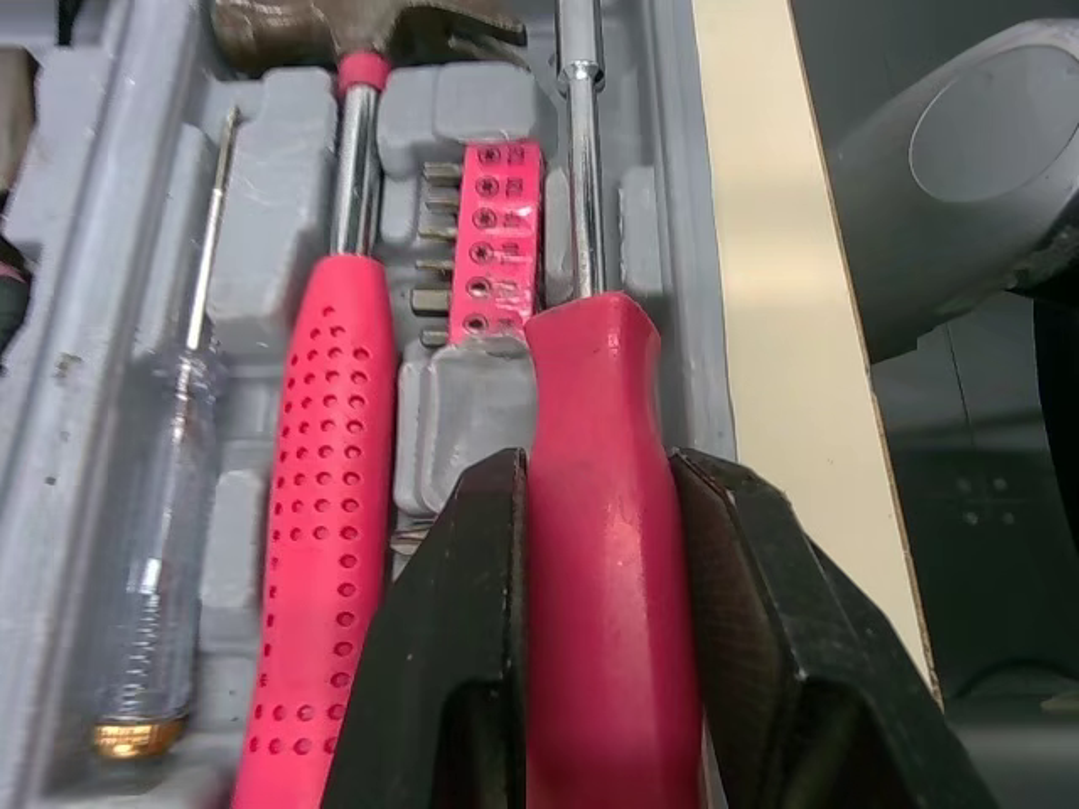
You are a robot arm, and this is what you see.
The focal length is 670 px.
[INFO] estimated depth of the pink bit holder near (503, 253): 5 inches
